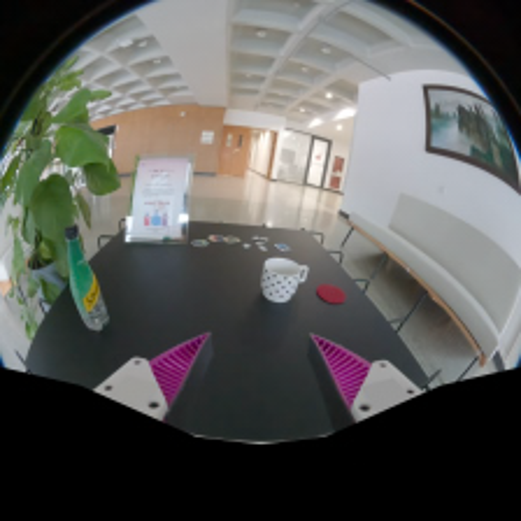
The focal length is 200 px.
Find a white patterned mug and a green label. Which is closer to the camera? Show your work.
White patterned mug: pixel (282, 280), depth ≈ 44.8 cm
Green label: pixel (89, 291), depth ≈ 25.2 cm
Comparison: 25.2 < 44.8
Answer: green label
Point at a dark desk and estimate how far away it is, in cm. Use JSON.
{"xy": [222, 338], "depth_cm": 35.9}
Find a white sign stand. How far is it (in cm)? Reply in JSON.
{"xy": [159, 198], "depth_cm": 64.0}
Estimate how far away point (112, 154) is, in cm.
568.5
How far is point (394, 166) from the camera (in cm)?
215.2
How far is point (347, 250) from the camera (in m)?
2.07
